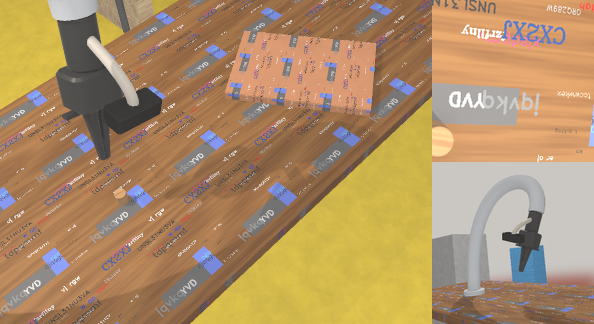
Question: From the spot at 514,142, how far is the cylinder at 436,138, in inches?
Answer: 2.5 in

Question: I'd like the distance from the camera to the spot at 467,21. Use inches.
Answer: Around 7.8 in.

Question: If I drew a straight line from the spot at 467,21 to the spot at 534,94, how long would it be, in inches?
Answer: ~2.7 in

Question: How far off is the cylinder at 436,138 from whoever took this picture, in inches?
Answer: 6.9 in, roughly.

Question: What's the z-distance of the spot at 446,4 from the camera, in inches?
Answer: Approximately 7.6 in.

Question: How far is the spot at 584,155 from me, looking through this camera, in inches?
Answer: Roughly 9.5 in from the viewpoint.

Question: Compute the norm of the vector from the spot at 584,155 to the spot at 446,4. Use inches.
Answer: Around 6.0 in, point to point.

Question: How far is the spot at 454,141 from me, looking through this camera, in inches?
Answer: Its depth is about 7.9 in.

